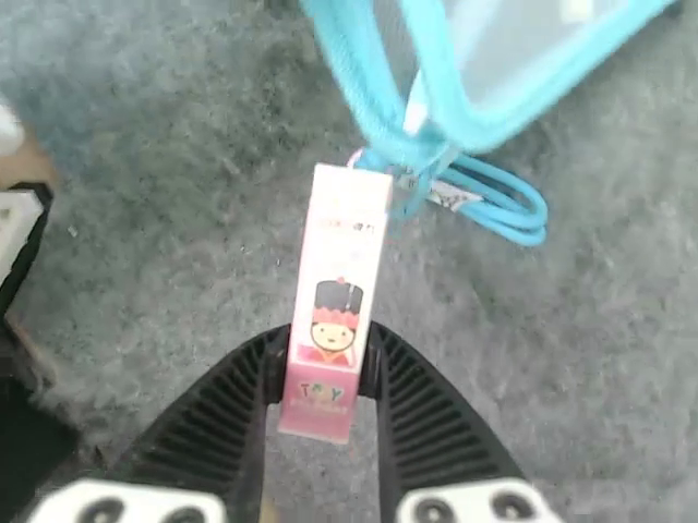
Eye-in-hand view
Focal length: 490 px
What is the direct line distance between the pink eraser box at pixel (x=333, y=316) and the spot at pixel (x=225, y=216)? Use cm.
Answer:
12.3 cm
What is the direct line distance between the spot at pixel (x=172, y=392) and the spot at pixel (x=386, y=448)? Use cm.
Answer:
17.6 cm
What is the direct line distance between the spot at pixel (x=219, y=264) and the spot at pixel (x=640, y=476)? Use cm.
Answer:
25.0 cm
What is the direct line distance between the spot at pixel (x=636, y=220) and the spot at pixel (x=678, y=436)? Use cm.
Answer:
12.3 cm
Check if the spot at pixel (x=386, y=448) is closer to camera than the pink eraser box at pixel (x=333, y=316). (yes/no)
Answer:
Yes
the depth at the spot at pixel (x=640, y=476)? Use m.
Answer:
0.269 m
